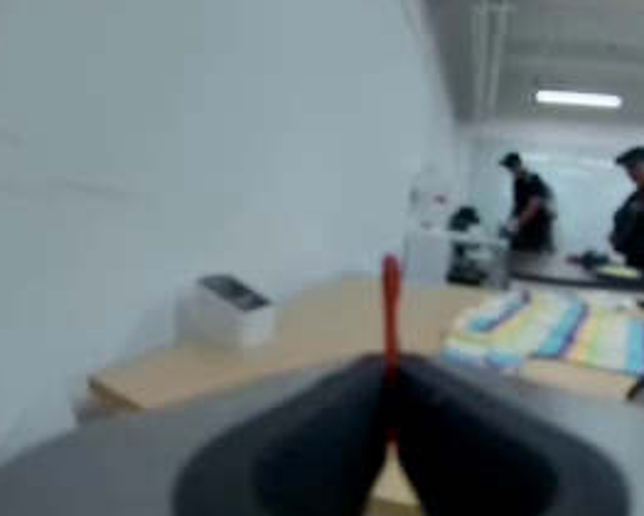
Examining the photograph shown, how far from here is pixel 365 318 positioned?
0.809m

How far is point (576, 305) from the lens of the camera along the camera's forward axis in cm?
91.6

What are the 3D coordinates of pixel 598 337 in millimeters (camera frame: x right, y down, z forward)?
(582, 201, 680)

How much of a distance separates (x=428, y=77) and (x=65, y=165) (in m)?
2.807

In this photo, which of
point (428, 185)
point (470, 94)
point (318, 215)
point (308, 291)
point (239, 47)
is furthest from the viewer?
point (470, 94)

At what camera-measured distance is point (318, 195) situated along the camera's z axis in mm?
1133

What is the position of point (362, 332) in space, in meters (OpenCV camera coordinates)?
(0.076, 0.146, 0.725)

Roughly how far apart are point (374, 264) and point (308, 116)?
1.025 metres

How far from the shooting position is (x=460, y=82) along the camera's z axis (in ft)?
13.794

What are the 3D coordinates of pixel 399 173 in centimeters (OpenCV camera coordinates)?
(45.1, -49.3, 210.1)

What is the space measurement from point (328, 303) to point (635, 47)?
5.210 m

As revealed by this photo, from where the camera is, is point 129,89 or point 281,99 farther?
point 281,99

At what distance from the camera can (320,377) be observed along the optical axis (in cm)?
10.0

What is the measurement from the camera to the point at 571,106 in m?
3.942

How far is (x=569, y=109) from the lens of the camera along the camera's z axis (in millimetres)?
3964

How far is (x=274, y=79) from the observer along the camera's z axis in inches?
31.26

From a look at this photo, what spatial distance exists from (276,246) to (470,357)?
547 millimetres

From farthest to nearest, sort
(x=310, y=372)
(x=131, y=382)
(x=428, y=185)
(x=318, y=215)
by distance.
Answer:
(x=428, y=185)
(x=318, y=215)
(x=131, y=382)
(x=310, y=372)

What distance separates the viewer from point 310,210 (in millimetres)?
1102

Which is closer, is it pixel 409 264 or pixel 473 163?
pixel 409 264

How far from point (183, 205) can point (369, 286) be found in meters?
0.638

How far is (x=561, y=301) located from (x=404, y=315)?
0.528 meters

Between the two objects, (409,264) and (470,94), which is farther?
(470,94)
